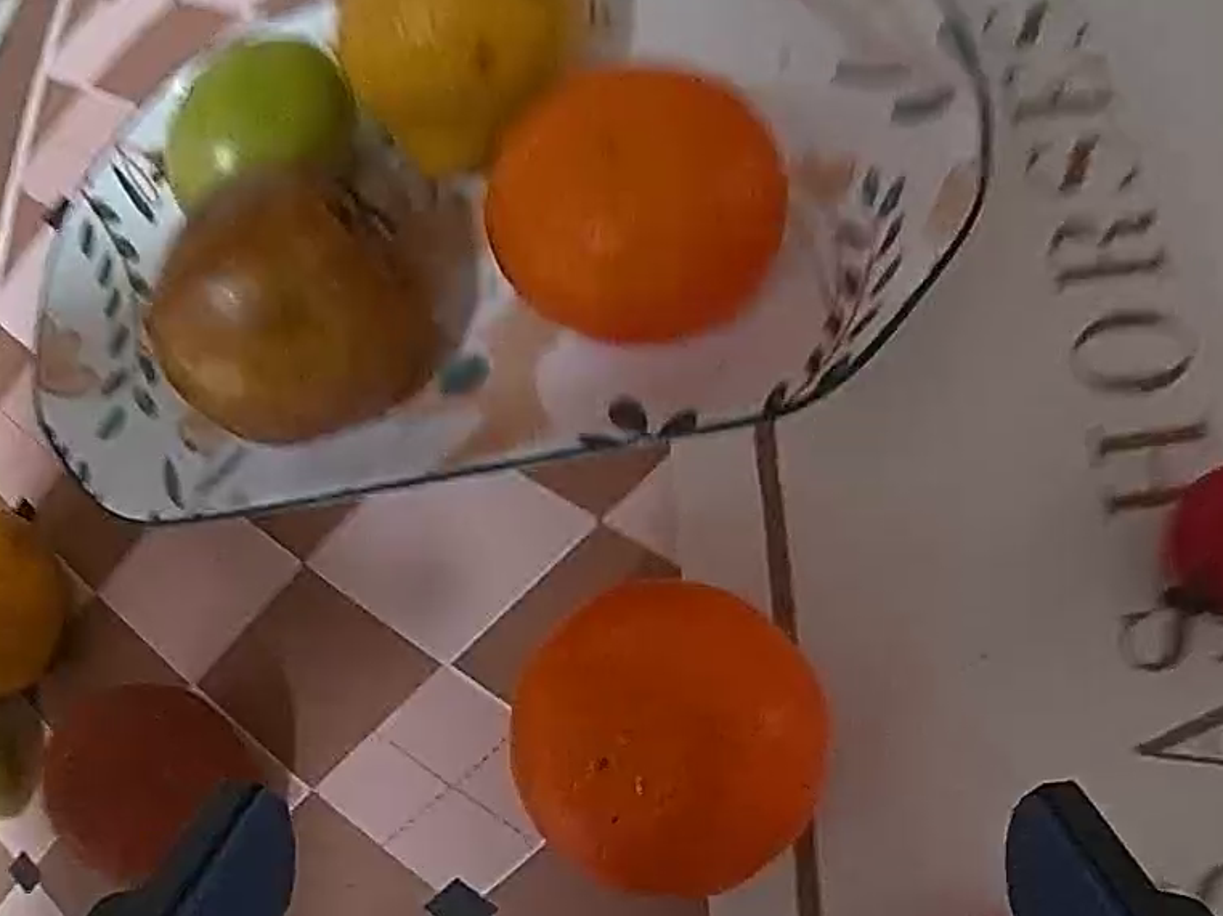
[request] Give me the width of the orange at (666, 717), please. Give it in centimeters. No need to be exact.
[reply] Approximately 6 centimeters.
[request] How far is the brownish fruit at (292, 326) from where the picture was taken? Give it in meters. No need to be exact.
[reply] Roughly 0.20 meters.
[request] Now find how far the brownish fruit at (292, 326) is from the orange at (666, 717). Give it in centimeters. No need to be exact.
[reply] 11 centimeters
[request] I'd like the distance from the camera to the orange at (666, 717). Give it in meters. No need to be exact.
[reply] 0.17 meters.
